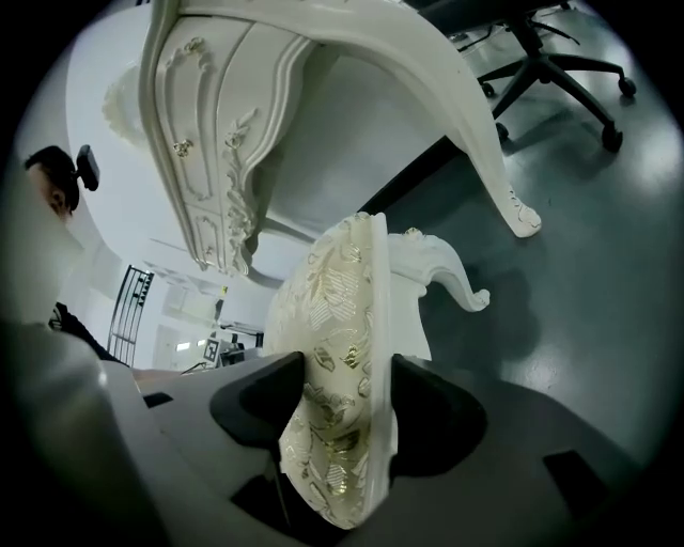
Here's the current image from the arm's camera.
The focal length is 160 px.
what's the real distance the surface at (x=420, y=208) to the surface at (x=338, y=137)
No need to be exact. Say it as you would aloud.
forty-four centimetres

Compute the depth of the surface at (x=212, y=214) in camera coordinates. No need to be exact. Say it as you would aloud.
thirty-five centimetres

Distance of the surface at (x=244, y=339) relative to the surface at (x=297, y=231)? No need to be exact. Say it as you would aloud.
two hundred eighty-three centimetres

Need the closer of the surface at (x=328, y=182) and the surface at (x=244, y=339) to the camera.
the surface at (x=328, y=182)

